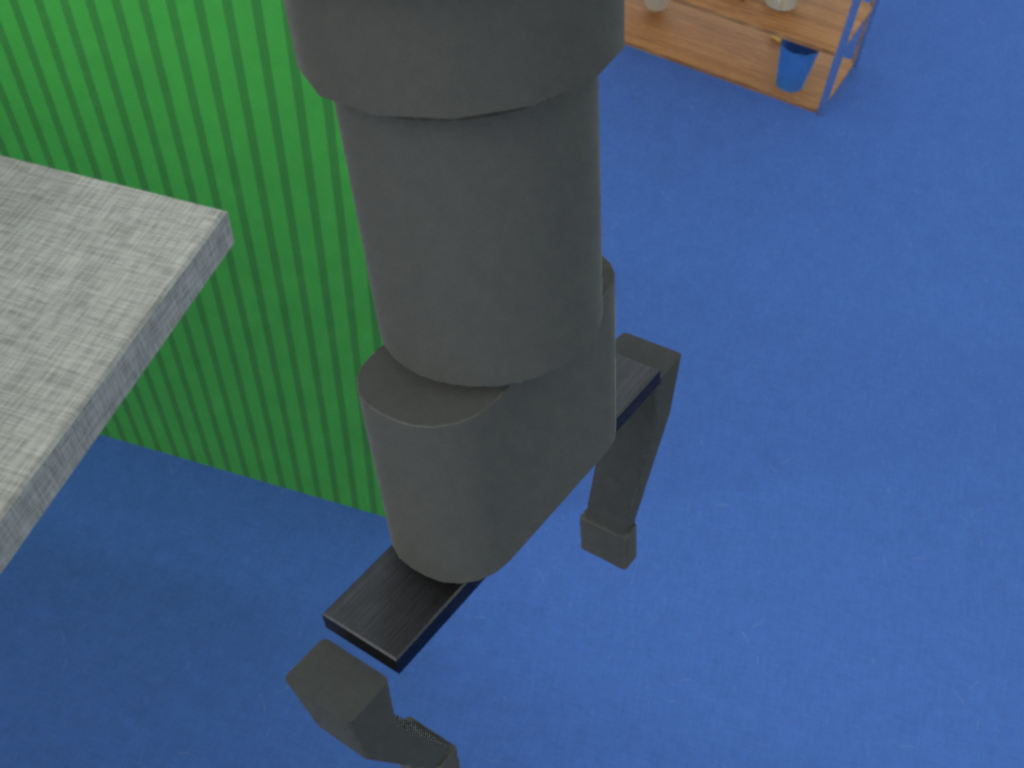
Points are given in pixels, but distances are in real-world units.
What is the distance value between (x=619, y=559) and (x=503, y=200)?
183 mm

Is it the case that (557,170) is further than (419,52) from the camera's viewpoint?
Yes

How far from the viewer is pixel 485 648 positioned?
1.407 meters

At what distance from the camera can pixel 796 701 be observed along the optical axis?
1.378 m

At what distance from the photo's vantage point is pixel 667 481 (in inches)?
62.70

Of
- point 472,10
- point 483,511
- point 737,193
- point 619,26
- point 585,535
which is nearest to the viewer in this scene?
point 472,10

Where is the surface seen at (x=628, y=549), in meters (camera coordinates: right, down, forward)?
(0.038, 0.054, 0.340)

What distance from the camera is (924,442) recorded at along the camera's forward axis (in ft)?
5.448

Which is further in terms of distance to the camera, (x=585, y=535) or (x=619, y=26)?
(x=585, y=535)

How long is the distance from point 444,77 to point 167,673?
1348mm

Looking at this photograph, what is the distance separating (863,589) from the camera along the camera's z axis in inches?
58.58

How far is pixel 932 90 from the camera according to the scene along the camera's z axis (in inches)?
89.65

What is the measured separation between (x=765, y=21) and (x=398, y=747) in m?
2.148

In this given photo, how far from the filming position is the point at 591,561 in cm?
149.9

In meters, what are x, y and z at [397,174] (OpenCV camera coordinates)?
(-0.021, -0.038, 0.188)

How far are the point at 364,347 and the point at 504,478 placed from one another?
1026 millimetres

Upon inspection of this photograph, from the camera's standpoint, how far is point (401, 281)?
0.206m

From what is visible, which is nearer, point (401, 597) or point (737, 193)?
point (401, 597)

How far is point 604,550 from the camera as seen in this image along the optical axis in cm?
34.5

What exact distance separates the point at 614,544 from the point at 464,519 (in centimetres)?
11.7

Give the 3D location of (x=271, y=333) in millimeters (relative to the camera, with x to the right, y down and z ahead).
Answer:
(-295, -62, 1278)

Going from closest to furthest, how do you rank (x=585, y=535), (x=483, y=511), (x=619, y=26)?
(x=619, y=26)
(x=483, y=511)
(x=585, y=535)

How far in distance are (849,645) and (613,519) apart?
1218 millimetres
